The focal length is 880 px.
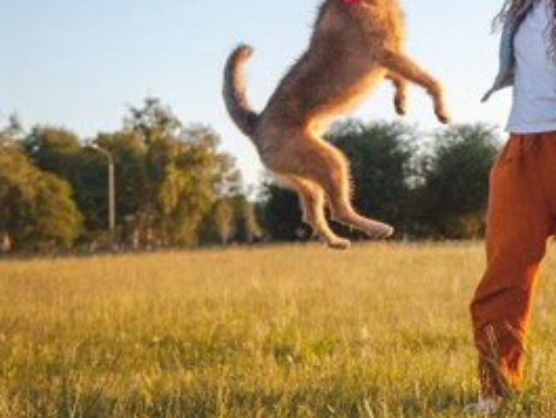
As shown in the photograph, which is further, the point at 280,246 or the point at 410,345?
the point at 280,246

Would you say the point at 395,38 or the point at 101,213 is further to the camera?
the point at 101,213

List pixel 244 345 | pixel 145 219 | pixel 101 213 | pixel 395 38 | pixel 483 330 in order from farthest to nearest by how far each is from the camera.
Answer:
pixel 101 213, pixel 145 219, pixel 244 345, pixel 483 330, pixel 395 38

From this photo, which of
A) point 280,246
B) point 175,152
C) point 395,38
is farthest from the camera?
point 280,246

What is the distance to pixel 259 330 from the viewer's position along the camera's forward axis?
8.89 metres

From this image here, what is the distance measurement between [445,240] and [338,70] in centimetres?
2296

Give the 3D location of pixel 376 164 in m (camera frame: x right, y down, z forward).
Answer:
(1.31, -0.58, 11.72)

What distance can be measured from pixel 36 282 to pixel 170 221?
141ft

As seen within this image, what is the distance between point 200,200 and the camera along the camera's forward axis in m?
51.7

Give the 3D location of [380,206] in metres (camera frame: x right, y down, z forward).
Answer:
(1.68, -0.03, 14.37)

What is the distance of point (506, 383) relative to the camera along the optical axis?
202 inches

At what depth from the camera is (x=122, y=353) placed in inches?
334

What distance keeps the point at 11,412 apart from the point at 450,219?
16655 millimetres

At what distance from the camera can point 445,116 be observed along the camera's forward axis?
422 centimetres

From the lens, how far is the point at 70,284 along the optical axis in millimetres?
16471

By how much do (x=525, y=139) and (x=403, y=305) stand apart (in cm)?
575

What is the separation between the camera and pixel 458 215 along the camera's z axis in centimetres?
2166

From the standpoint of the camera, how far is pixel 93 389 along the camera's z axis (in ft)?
22.0

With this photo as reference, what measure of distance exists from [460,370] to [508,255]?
1640 mm

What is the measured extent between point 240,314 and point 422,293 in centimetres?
258

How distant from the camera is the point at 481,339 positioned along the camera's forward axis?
5176 millimetres

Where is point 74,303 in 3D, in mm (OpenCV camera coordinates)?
(-2640, 1224, 12754)

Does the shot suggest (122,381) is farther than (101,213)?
No
